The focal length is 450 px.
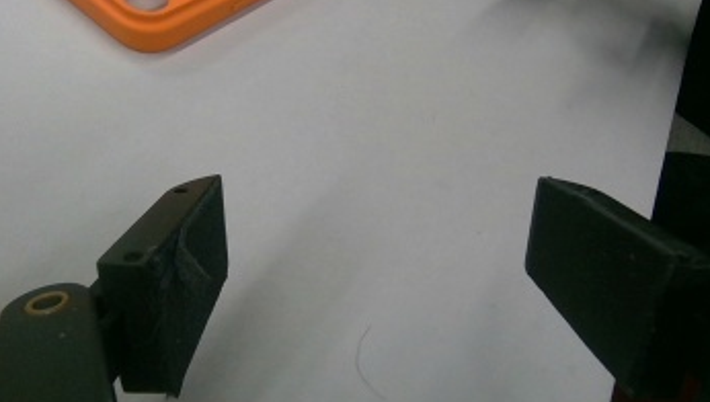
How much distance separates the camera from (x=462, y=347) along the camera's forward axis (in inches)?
6.14

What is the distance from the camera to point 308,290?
0.148m

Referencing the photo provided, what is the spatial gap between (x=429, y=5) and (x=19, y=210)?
0.735 ft

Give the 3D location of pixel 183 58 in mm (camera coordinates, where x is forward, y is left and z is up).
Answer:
(180, 71, 59)

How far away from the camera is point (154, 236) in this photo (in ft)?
0.231

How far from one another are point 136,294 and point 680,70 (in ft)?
1.184

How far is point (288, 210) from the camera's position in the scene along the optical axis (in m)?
0.160

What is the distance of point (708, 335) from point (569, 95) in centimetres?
21.2

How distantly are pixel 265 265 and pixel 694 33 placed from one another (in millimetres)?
384

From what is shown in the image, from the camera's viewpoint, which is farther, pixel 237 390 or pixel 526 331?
pixel 526 331

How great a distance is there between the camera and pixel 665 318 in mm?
71

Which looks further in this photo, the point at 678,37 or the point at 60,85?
the point at 678,37

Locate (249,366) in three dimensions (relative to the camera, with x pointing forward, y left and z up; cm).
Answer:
(13.0, 3.1, -4.9)

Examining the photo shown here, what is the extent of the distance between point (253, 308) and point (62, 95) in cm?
10.4

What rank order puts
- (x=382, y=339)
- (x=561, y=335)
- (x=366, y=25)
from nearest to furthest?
1. (x=382, y=339)
2. (x=561, y=335)
3. (x=366, y=25)

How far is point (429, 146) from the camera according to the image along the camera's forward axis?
0.654 ft

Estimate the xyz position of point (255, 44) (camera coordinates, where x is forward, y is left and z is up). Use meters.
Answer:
(0.197, 0.045, 0.070)

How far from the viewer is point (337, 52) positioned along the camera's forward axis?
0.695 feet

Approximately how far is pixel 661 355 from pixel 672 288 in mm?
12

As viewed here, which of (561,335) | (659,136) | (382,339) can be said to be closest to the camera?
(382,339)

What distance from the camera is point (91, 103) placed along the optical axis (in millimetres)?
156

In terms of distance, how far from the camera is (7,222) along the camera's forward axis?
0.416 feet

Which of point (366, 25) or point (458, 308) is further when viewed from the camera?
point (366, 25)
